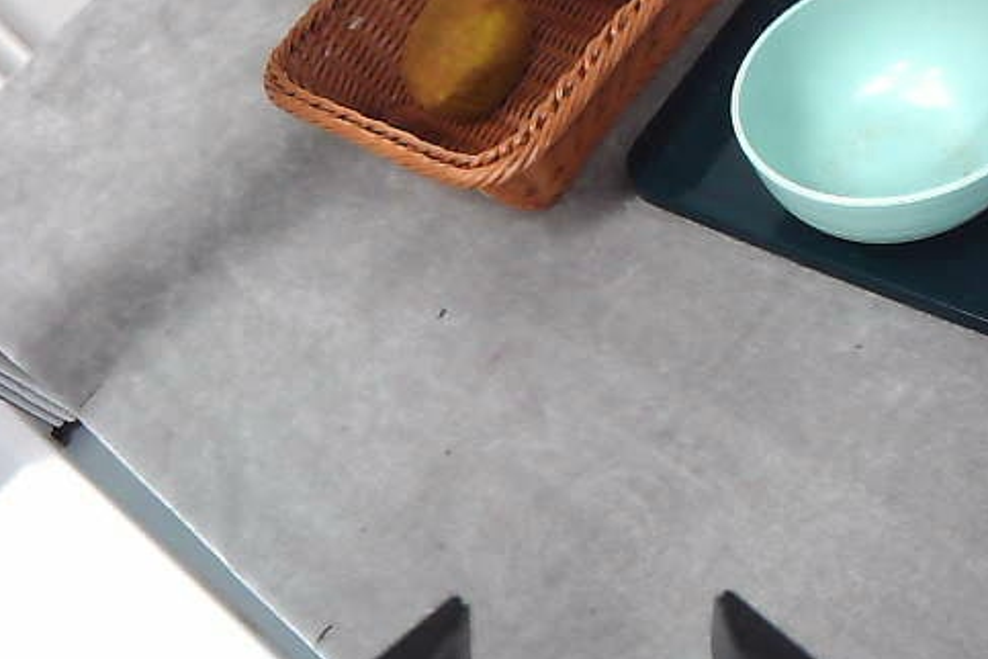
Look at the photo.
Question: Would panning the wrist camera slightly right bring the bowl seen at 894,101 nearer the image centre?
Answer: Yes.

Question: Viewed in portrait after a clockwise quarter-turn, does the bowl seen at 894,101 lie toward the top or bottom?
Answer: Bottom.

